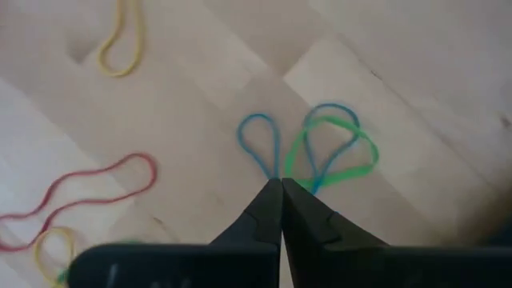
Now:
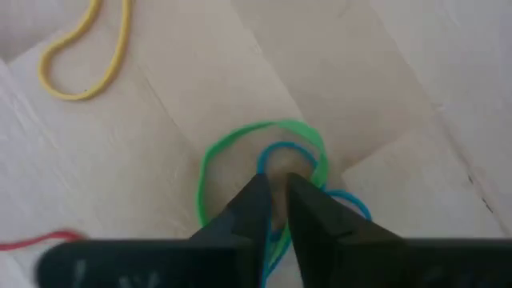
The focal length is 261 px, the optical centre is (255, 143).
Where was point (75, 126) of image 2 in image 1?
[125, 90]
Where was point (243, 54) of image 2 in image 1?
[209, 23]
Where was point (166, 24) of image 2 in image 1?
[161, 17]
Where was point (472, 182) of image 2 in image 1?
[362, 64]
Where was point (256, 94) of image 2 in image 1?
[222, 44]
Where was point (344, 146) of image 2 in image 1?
[280, 61]
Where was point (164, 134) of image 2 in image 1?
[176, 81]
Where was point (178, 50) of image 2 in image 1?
[172, 31]
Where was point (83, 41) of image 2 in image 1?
[118, 39]
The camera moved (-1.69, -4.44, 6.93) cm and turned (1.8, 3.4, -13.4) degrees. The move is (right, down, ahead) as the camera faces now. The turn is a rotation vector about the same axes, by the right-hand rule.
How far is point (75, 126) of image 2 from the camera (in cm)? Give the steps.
Match in image 1: (125, 90)
Lens distortion: small
With the camera's turn undone = (125, 90) rotated by (-1.8, -3.4, 13.4) degrees = (122, 66)
Shift in y = 66 − 126 = -60 px
Pixels from centre = 66 − 143 = -77 px
Depth = (focal length × move down − pixels from centre × move ahead) / shift = (261 × (-4.44) − (-77) × 6.93) / (-60) = (-1158.84 − (-533.61)) / (-60) = -625.23 / (-60) = 10.4 cm
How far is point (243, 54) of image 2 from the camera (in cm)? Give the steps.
Match in image 1: (209, 23)
Lens distortion: small
With the camera's turn undone = (209, 23) rotated by (-1.8, -3.4, 13.4) degrees = (222, 23)
Shift in y = 23 − 54 = -31 px
Pixels from centre = 23 − 143 = -120 px
Depth = (focal length × move down − pixels from centre × move ahead) / shift = (261 × (-4.44) − (-120) × 6.93) / (-31) = (-1158.84 − (-831.6)) / (-31) = -327.24 / (-31) = 10.6 cm
